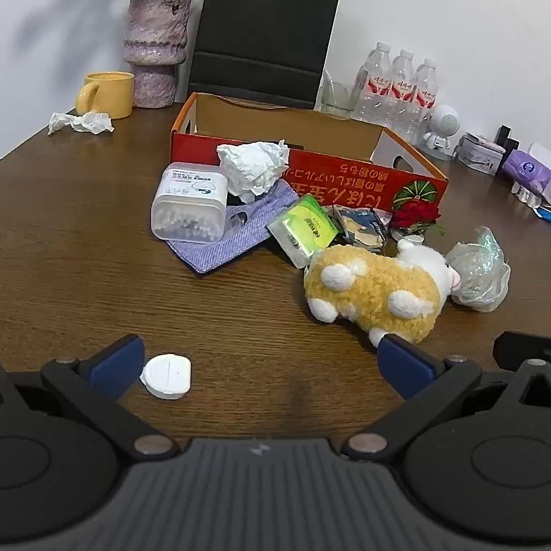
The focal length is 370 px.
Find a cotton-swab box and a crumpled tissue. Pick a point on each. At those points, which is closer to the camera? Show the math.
Cotton-swab box: pixel (190, 203), depth: about 30.1 cm
Crumpled tissue: pixel (254, 167), depth: about 33.9 cm
Compare the depths: 30.1 < 33.9
Closer: cotton-swab box
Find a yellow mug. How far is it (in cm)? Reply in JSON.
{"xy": [107, 94], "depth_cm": 56.8}
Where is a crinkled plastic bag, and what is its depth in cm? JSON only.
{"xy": [480, 270], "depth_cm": 29.3}
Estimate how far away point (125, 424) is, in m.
0.06
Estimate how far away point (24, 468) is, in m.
0.04
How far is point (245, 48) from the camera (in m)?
0.63
